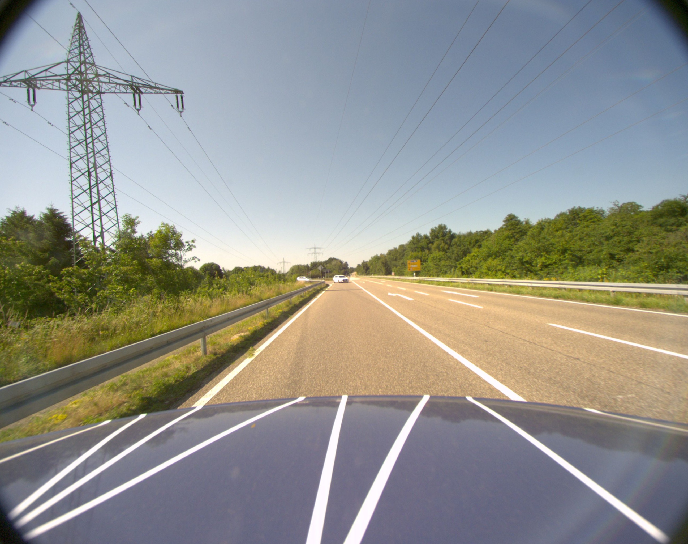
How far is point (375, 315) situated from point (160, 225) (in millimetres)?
19162

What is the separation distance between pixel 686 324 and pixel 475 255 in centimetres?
3649

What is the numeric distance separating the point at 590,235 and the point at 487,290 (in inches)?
1416

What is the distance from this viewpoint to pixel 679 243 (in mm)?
28159

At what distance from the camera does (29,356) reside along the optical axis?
5354mm

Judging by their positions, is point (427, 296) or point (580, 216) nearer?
point (427, 296)

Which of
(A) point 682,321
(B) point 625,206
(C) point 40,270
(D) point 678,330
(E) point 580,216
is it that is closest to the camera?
(D) point 678,330

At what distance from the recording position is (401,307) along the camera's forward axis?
1148 centimetres

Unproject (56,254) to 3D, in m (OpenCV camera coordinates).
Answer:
(-32.28, -2.30, 26.97)

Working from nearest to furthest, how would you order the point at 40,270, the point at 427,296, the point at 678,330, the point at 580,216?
1. the point at 678,330
2. the point at 40,270
3. the point at 427,296
4. the point at 580,216

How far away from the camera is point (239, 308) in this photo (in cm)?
1409

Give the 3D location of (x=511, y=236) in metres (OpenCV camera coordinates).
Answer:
(31.53, -7.30, 45.86)

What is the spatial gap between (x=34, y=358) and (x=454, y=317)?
36.6ft

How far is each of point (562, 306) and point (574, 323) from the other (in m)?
3.53

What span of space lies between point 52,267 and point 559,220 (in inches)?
4538

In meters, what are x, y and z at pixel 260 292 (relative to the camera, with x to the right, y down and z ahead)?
(-6.91, 1.42, 19.64)

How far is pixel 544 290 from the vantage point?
488 inches

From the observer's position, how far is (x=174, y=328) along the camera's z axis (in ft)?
28.3

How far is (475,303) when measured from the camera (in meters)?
12.0

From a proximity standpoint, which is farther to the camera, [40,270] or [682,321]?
[40,270]

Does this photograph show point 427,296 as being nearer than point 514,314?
No

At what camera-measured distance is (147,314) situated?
918 cm

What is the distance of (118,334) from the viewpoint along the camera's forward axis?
7250 millimetres
